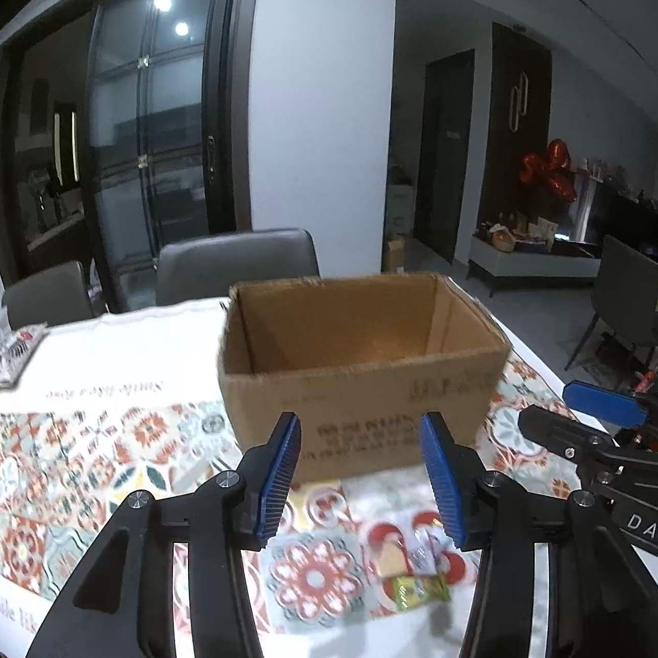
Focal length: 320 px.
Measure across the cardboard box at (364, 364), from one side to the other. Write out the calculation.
Physical size ≈ 20.0 cm
Opposite edges: (359, 278), (371, 471)
Size in pixels = sqrt((371 - 359)^2 + (471 - 278)^2) = 193 px
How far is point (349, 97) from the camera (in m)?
1.019
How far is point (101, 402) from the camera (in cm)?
34.4
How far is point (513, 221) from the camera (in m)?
2.302
